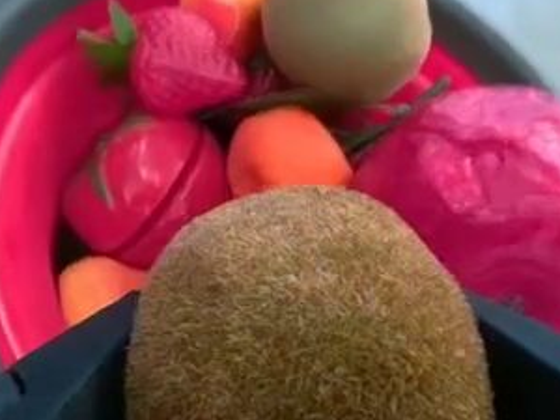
Find the real distance, not the image one, between the red colander @ column 23, row 148 and the brown kiwi @ column 308, row 381. Reply in plain English.

The estimated distance from the brown kiwi @ column 308, row 381 to the red colander @ column 23, row 148 is 13.2 cm.

Compare the red colander @ column 23, row 148 with the brown kiwi @ column 308, row 381: which one is closer to the camera? Reply in plain English.

Between the red colander @ column 23, row 148 and the brown kiwi @ column 308, row 381, the one more in the foreground is the brown kiwi.

Is the surface at column 402, row 406 at less than 4.2 cm from the camera?

no

Camera distance of the surface at column 508, row 260? Reply in plain English.

From the lens, the surface at column 508, row 260 is about 13.4 cm away.

Of the surface at column 56, row 172 and the surface at column 443, row 6, which lies nearer to the camera? Reply in plain English.

Looking at the surface at column 56, row 172 and the surface at column 443, row 6, the camera sits closer to the surface at column 56, row 172.

What distance is there between the surface at column 508, row 260 and the surface at column 402, row 406? Reply in plain English.

The distance separating the surface at column 508, row 260 and the surface at column 402, row 406 is roughly 7.2 cm.

